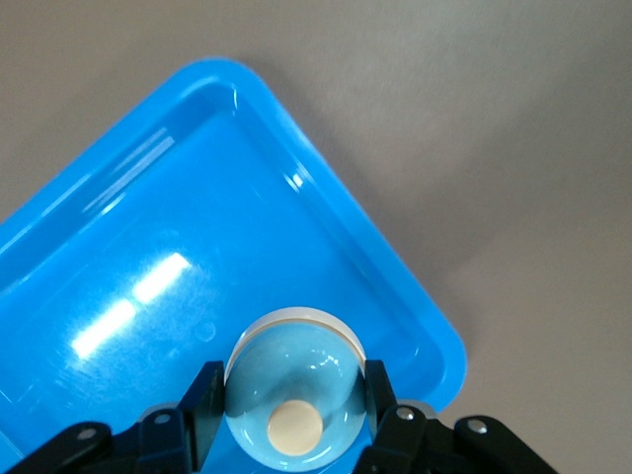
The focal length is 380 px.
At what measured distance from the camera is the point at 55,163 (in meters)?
0.256

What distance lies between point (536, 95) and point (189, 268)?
0.853 ft

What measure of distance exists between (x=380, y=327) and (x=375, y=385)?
0.448 feet

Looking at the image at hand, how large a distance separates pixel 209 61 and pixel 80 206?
12.3 cm

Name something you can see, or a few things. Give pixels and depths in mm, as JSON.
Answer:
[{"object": "tray floor", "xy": [148, 257], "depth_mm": 262}, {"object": "bell", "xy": [294, 390], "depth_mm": 133}]

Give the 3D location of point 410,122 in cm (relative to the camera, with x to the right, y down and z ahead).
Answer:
(6.1, -7.6, 25.2)

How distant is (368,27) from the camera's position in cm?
24.4

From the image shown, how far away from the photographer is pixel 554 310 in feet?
0.882

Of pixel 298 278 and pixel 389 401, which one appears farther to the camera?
pixel 298 278

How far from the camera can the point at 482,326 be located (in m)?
0.270

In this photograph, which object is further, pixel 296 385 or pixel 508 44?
pixel 508 44

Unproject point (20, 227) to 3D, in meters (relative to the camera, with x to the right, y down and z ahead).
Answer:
(-0.181, -0.007, 0.230)

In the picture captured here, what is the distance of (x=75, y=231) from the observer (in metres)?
0.256

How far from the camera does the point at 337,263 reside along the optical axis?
0.262 meters

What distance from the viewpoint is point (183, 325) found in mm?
268

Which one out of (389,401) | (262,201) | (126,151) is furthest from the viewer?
(262,201)

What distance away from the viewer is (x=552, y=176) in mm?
257

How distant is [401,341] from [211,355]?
0.135 metres
